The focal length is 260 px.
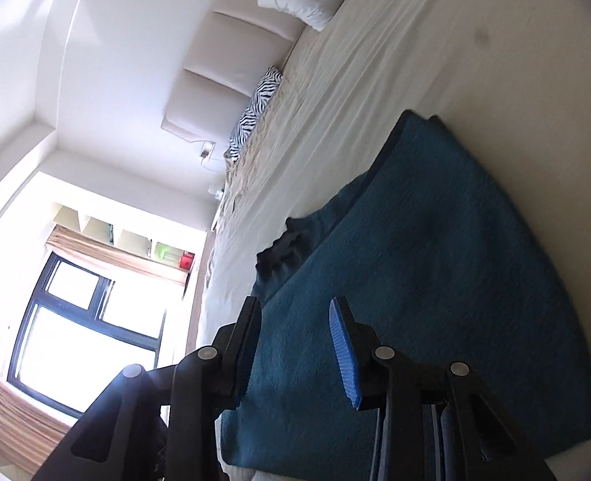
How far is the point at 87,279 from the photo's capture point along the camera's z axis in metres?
2.139

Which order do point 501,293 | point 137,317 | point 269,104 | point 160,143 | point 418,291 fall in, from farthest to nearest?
point 137,317
point 160,143
point 269,104
point 418,291
point 501,293

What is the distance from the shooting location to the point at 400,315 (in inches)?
5.14

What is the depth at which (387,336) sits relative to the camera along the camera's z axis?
13.2cm

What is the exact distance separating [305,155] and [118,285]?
281.6 cm

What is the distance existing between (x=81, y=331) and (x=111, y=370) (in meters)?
0.509

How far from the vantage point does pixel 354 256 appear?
18.4cm

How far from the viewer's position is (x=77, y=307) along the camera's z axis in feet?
6.269

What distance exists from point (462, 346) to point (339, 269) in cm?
11.2

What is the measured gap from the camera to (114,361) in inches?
73.91

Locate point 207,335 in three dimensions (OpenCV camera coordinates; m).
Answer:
(-0.239, 0.260, 0.639)

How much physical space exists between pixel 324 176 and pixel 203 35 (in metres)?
1.541

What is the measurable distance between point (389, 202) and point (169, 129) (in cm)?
197.0

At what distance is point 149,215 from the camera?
6.396 feet

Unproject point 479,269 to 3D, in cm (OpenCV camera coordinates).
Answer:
(8.7, 1.4, 9.9)

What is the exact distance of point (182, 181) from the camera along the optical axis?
2.139 meters

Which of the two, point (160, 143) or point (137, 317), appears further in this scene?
point (137, 317)

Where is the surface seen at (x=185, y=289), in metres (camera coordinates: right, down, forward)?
(-1.134, 0.509, 2.458)

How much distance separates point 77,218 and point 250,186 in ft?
8.259

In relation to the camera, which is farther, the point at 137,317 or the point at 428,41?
the point at 137,317

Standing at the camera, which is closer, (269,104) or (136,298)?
(269,104)

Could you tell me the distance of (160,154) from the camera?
189.9 centimetres

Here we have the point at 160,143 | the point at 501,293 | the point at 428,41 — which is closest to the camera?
the point at 501,293
